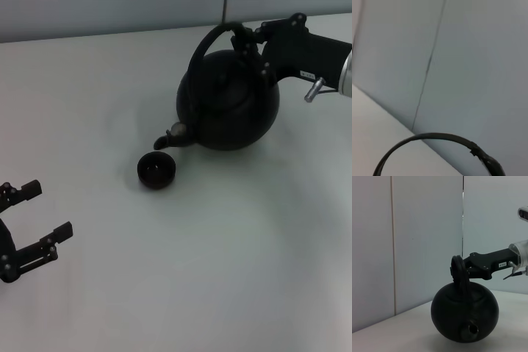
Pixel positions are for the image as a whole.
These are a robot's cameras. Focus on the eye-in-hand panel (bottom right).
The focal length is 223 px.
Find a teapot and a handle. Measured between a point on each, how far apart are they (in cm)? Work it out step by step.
Teapot: at (464, 311), depth ≈ 37.5 cm
Handle: at (463, 285), depth ≈ 38.5 cm
Difference in the image plane ≈ 4.2 cm
Depth difference = 38.5 − 37.5 = 1.0 cm
Total distance = √(difference in the image plane² + depth difference²) = √(4.2² + 1.0²) = 4.3 cm
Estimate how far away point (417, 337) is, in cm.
47.9
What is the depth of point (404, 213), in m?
0.618
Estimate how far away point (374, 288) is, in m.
0.548
